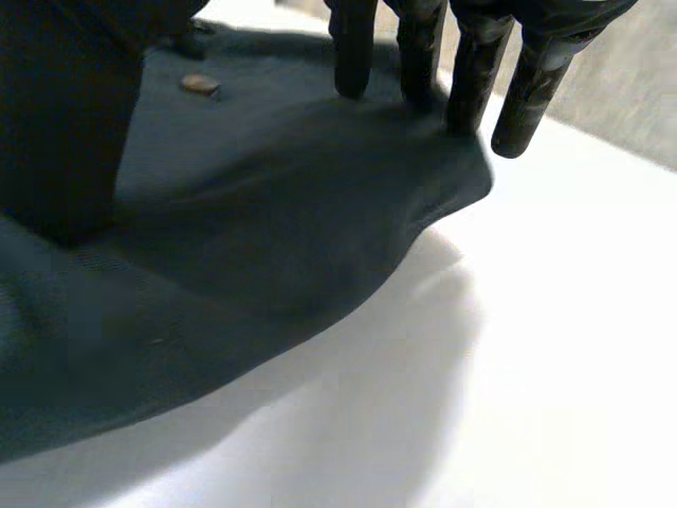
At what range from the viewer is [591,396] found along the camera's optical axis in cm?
16.2

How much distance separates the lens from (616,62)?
1.713 ft

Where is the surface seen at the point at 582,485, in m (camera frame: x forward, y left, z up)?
(0.132, -0.079, -0.075)

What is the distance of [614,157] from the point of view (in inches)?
17.65

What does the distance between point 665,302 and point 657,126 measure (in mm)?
400

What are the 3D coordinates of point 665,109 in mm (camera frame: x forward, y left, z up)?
(504, -404, 172)

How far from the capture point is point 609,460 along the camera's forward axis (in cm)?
14.1

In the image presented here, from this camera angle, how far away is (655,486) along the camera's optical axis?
136mm

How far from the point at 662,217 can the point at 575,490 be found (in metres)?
0.31

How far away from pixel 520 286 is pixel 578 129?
47.7 centimetres

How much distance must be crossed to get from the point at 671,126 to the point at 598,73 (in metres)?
0.11

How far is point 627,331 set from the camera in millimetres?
201

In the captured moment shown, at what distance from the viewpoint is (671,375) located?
182mm

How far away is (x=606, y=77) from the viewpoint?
533mm

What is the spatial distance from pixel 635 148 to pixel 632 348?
0.46 m

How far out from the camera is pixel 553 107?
1.908 ft

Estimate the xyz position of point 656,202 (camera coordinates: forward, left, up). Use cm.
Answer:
(37.1, -28.9, 4.3)

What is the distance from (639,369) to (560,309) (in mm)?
39
